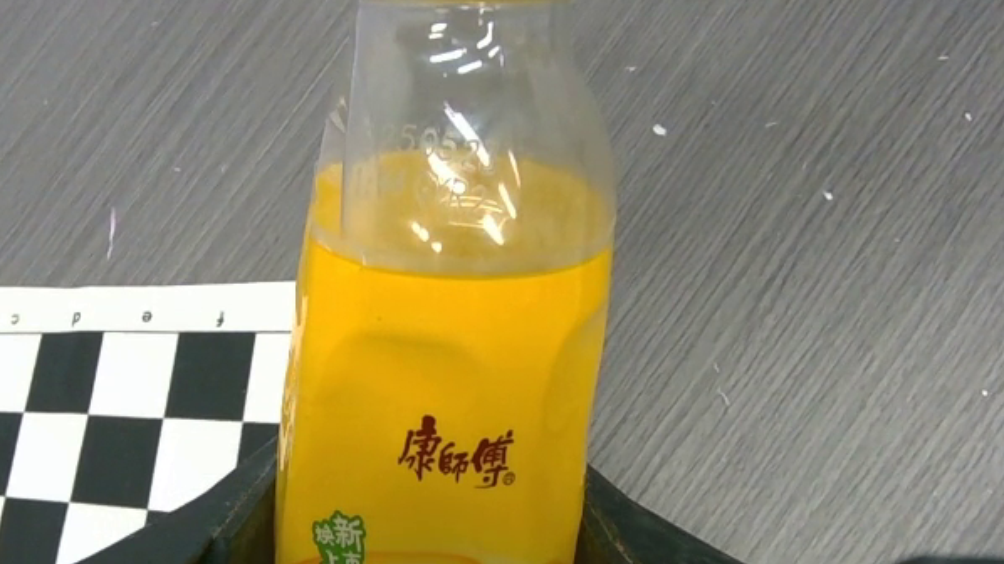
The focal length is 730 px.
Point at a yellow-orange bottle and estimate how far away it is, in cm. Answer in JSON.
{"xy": [457, 255], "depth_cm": 8.5}
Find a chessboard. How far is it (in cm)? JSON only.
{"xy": [31, 415], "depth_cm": 31.5}
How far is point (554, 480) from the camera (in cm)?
9.3
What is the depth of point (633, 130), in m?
0.27
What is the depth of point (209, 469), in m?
0.28
